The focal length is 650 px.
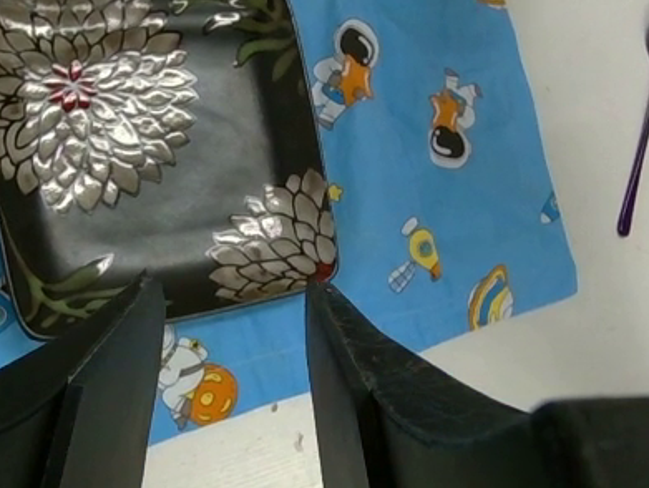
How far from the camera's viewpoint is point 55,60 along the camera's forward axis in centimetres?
34.3

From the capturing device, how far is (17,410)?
7.2 cm

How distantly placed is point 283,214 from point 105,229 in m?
0.107

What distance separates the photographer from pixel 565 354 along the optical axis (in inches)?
20.08

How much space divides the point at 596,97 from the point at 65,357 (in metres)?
0.536

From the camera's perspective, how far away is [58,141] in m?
0.344

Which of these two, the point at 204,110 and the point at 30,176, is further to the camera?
the point at 204,110

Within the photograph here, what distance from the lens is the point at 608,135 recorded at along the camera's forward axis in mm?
548

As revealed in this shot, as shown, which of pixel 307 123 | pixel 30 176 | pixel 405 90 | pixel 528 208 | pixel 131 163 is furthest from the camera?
pixel 528 208

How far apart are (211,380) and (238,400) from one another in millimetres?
21

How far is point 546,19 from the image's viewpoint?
526 millimetres

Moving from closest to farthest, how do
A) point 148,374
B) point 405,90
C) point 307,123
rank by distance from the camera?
1. point 148,374
2. point 307,123
3. point 405,90

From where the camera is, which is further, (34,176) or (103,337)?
(34,176)

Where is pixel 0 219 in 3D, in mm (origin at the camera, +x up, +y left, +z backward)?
(12, 166, -317)

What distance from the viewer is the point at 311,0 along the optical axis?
0.425m

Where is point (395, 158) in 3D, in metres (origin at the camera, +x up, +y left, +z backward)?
(0.058, -0.048, -0.448)

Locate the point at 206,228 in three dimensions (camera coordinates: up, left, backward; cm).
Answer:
(0.9, 7.0, -37.8)

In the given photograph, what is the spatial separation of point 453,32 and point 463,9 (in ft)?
0.072

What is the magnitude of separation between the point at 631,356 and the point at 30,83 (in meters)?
0.483

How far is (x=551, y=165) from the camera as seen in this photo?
51.7 cm

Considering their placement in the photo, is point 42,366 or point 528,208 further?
point 528,208

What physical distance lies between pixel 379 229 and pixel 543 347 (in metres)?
0.164

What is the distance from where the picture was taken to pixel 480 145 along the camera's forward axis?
484mm
